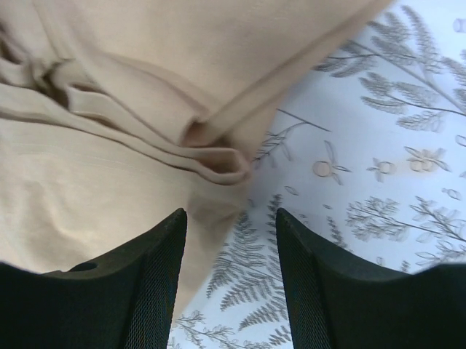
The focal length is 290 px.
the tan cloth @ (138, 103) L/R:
left
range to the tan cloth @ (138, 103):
13 cm
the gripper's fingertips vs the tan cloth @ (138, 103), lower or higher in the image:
lower
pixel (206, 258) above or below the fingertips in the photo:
below
